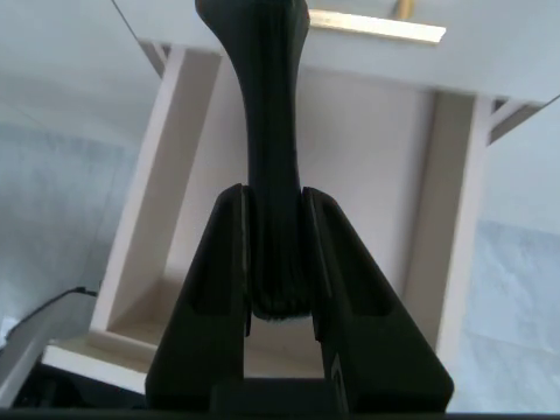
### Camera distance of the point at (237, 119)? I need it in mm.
553

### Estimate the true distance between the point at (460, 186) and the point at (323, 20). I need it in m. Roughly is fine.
0.23

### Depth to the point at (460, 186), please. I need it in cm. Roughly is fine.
41

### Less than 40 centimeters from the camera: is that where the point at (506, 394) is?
No

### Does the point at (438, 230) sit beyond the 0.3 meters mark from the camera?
Yes

